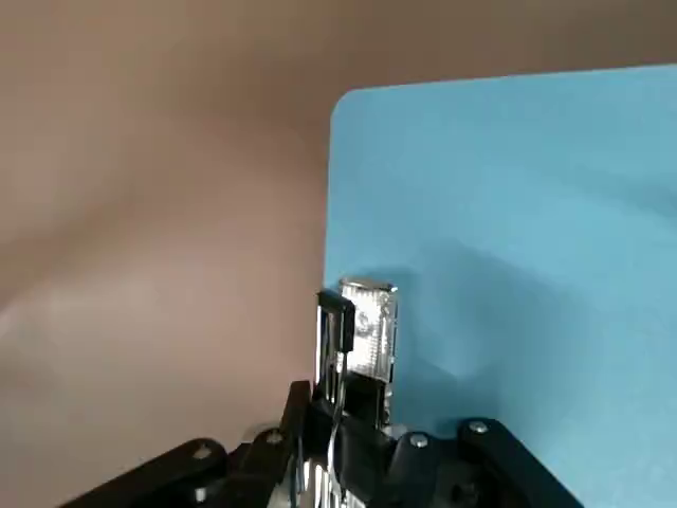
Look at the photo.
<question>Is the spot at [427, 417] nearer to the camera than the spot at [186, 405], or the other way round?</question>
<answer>The spot at [427, 417].</answer>
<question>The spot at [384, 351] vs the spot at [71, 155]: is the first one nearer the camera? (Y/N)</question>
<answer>Y.</answer>
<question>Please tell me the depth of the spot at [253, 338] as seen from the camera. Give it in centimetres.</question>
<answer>28.0 cm.</answer>
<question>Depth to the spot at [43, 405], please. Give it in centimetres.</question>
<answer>36.8 cm.</answer>
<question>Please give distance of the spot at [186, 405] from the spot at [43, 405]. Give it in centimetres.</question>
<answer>16.1 cm.</answer>
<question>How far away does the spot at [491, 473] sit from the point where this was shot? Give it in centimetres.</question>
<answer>9.5 cm.</answer>
